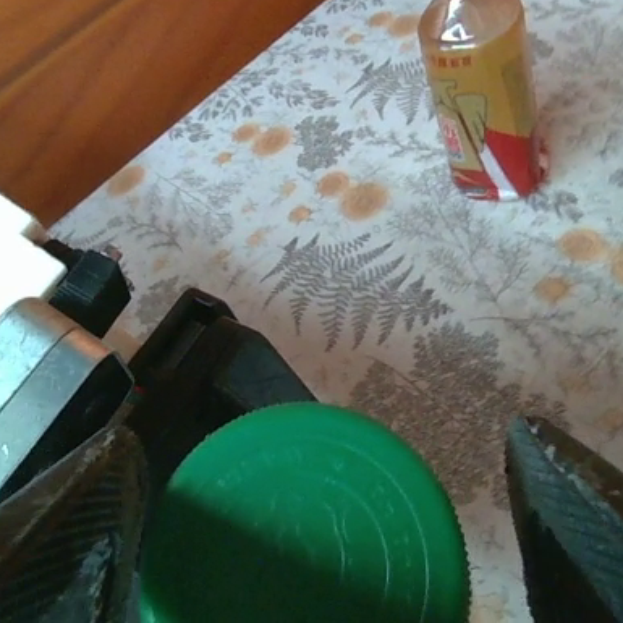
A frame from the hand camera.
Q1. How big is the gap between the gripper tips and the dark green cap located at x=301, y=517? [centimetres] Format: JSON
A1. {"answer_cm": 1.5}

